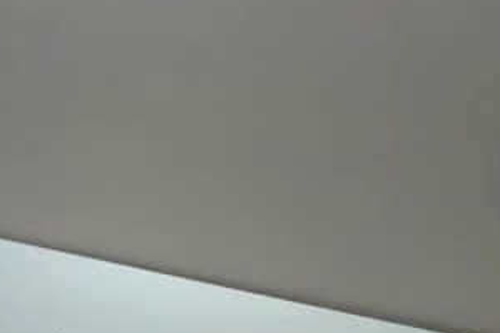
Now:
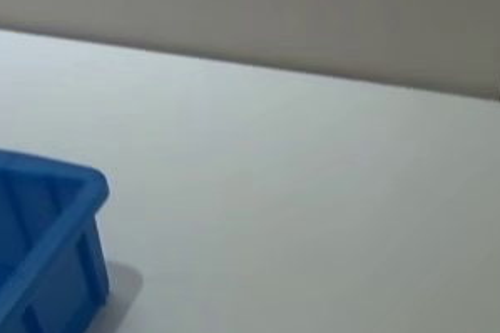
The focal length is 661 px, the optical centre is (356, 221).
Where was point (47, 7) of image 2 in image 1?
[249, 270]
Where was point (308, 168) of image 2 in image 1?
out of view
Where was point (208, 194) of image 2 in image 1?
out of view
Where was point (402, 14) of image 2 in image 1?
out of view
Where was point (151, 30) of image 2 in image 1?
[330, 293]
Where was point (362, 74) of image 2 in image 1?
out of view
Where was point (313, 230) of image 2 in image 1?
out of view
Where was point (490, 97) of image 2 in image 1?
out of view
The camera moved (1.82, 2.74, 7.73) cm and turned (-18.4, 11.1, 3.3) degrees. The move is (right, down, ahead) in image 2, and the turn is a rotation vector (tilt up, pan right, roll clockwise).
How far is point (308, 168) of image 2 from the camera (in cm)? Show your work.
Same point in image 1: out of view, so can't triangulate
Depth by eye ≈ 43.7 cm
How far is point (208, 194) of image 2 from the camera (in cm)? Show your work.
Same point in image 1: out of view, so can't triangulate
Depth by eye ≈ 41.1 cm
